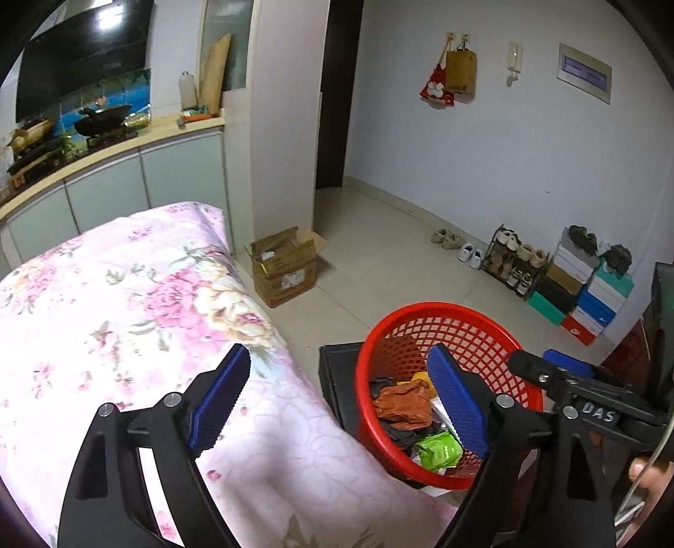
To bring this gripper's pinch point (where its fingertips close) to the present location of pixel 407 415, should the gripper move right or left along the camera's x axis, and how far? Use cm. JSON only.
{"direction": "right", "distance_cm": 6.8}

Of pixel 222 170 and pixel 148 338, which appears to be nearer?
pixel 148 338

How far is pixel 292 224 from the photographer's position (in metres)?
1.174

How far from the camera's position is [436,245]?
1695 millimetres

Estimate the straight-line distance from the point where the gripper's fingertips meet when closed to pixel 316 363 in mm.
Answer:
866

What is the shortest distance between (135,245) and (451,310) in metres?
0.428

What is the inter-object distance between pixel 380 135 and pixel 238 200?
57.84 inches

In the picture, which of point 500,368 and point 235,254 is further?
point 235,254

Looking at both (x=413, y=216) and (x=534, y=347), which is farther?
(x=413, y=216)

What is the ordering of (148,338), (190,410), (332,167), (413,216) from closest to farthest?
(190,410)
(148,338)
(413,216)
(332,167)

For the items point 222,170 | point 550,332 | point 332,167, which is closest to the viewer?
point 222,170

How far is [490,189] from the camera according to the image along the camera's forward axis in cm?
147.3

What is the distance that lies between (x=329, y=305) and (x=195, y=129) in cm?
98.8

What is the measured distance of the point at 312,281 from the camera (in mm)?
1240

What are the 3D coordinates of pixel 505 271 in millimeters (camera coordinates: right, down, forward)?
(1069, -54, 1394)

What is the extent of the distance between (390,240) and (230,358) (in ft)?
5.451

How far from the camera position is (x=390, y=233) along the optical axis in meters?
1.760

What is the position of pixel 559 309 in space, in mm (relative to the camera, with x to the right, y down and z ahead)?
(1371, 181, 1154)

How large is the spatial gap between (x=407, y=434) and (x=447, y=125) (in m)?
1.911

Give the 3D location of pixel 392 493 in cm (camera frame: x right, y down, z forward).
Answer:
(3.7, 13.9, 12.4)

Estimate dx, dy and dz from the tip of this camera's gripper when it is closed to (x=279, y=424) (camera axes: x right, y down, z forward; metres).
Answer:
(-0.038, 0.061, 0.020)

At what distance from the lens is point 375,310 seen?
1189 mm

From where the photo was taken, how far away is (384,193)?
2.168 meters

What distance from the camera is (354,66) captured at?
66.27 inches

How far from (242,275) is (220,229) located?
0.897 m

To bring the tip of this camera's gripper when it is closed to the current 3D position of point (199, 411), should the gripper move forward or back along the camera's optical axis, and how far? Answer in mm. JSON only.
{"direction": "back", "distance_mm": 66}

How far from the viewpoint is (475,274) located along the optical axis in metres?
1.489
